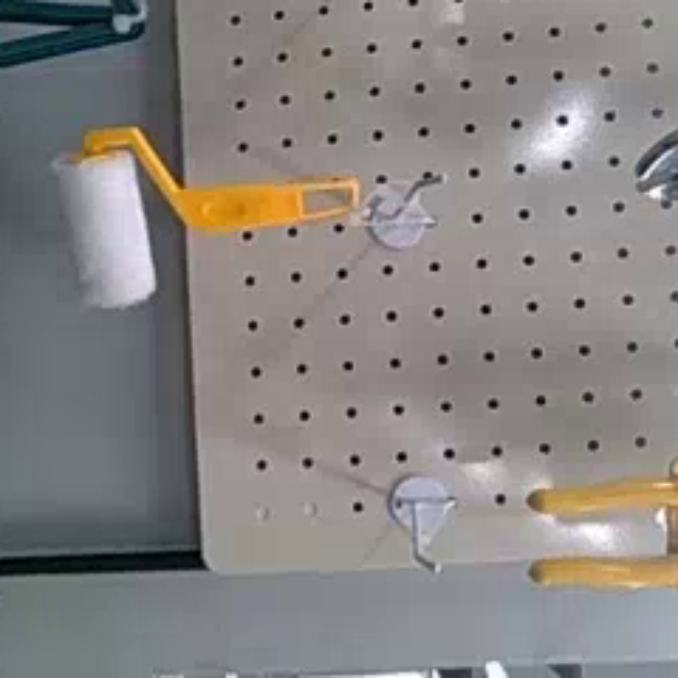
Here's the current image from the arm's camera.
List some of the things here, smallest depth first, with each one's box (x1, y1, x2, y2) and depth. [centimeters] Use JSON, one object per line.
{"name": "yellow paint roller", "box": [54, 127, 359, 308], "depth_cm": 30.4}
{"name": "metal pegboard hook", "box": [390, 477, 458, 573], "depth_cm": 37.1}

